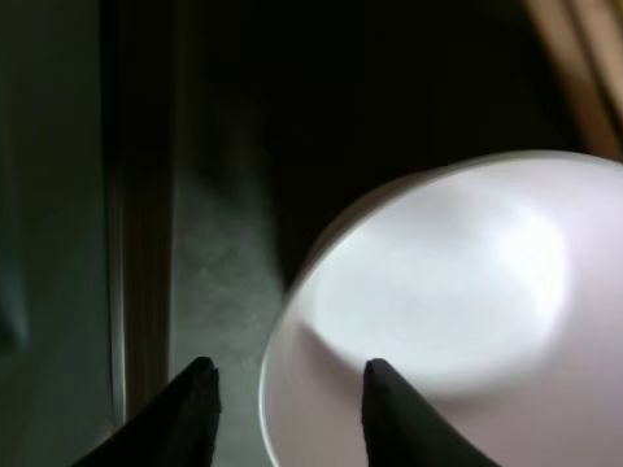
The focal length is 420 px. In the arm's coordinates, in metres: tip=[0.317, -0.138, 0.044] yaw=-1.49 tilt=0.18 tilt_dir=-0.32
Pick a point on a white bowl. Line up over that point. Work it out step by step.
White bowl: at (499, 274)
Spot straight below the gripper: (271, 290)
Error right in the image ≈ 0.075 m
Error up in the image ≈ 0.007 m
Image right, in the arm's axes = (cos(yaw), sin(yaw)) = (cos(-1.49), sin(-1.49)) = (0.081, -0.997)
Image up, in the arm's axes = (-sin(yaw), cos(yaw)) = (0.997, 0.081)
Move = error right × image right + error up × image up = 0.075 × (0.081, -0.997) + 0.007 × (0.997, 0.081) = (0.013, -0.074) m
New position = tip + move = (0.317, -0.138) + (0.013, -0.074) = (0.330, -0.212) m
Distance to move = √(0.013² + (-0.074)²) = 0.075 m
Already lined up (within 0.02 m)? 0.075 ≥ 0.02, so no
